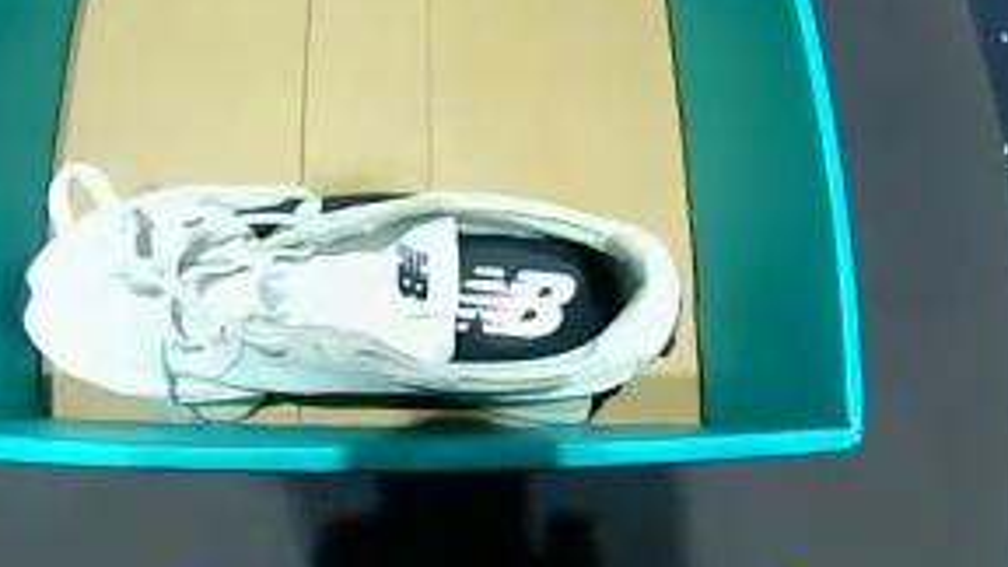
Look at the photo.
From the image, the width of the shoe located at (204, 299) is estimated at 3 inches.
